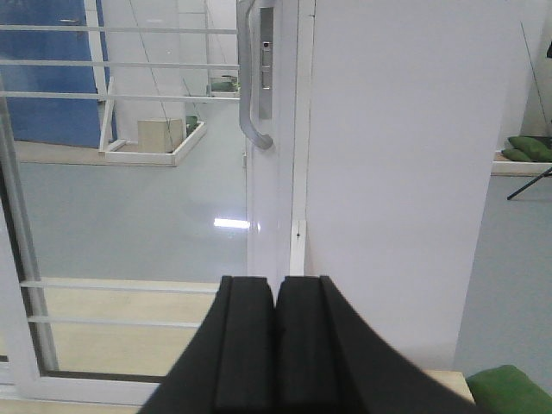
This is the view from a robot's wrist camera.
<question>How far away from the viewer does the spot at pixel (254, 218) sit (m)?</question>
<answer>Approx. 1.013 meters</answer>
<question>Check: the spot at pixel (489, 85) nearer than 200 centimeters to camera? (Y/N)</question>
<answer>Y</answer>
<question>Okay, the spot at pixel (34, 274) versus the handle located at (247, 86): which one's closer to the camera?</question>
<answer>The handle located at (247, 86)</answer>
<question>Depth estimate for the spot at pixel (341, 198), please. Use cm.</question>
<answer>Approx. 99.2 centimeters</answer>
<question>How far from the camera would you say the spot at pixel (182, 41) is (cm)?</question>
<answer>Approx. 89.4 centimeters</answer>
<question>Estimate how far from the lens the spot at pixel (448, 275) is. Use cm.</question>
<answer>Approx. 102.9 centimeters</answer>
